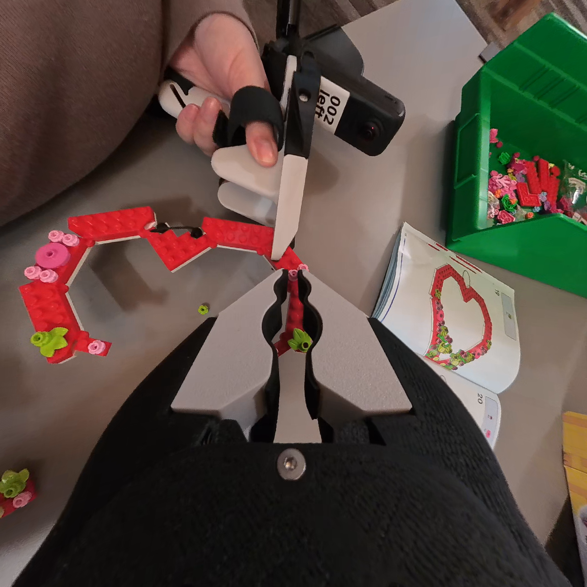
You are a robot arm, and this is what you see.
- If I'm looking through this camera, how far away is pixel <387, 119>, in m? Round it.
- approximately 0.20 m
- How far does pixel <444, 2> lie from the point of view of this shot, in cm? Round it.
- approximately 35 cm
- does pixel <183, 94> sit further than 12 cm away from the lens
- yes
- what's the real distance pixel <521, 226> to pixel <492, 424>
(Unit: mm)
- approximately 195 mm
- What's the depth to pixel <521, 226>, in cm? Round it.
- approximately 20 cm
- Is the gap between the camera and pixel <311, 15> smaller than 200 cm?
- yes
